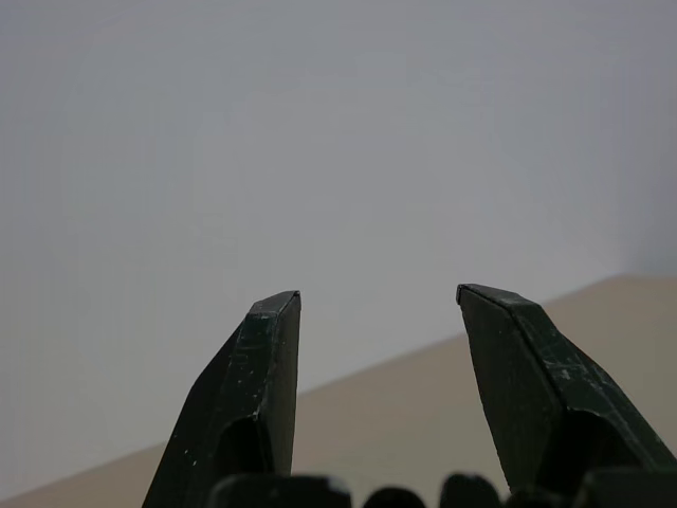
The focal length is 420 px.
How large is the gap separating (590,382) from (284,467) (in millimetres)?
52

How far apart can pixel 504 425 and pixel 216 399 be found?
0.052 m

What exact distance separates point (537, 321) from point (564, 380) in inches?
0.51

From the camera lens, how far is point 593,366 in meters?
0.066

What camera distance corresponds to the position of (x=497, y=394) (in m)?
0.080

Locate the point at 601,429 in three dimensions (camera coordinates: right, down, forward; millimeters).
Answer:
(39, 25, 61)

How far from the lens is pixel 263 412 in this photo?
6.1 centimetres

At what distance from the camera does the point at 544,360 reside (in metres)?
0.066

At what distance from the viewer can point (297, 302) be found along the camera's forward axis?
0.102 meters

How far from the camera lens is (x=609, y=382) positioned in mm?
64

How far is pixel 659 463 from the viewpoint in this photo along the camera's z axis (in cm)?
5.7

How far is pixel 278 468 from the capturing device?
0.068 m

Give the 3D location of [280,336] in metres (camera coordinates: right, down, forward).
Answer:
(-0.010, 0.014, 0.075)

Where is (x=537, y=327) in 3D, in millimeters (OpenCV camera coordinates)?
(35, 13, 73)

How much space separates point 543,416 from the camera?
0.064m
